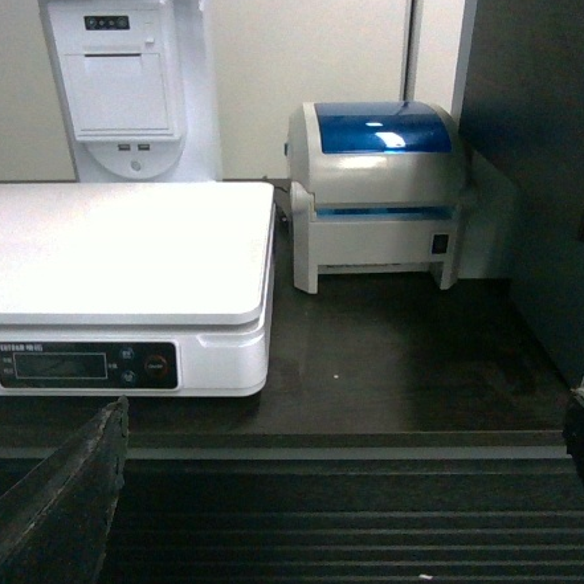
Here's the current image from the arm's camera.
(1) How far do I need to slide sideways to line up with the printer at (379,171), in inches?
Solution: right by 2.6
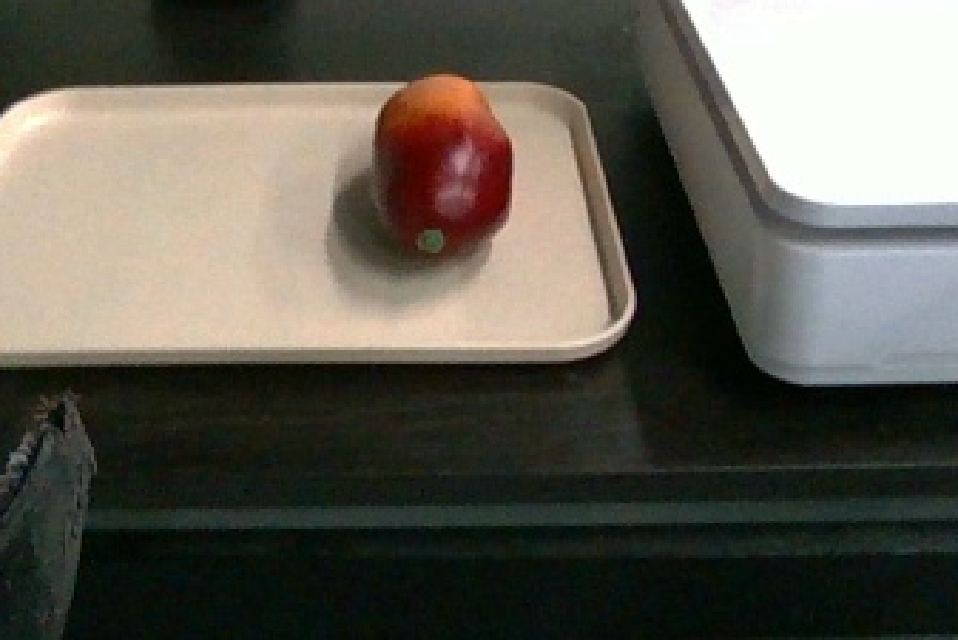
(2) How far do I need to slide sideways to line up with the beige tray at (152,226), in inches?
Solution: left by 5.5
